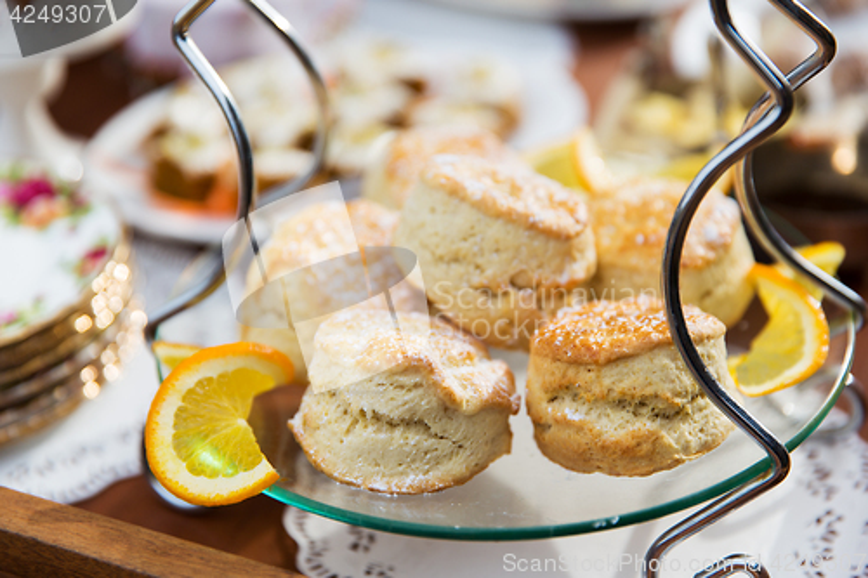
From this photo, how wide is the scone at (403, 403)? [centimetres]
5.8
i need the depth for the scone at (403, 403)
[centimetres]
32.2
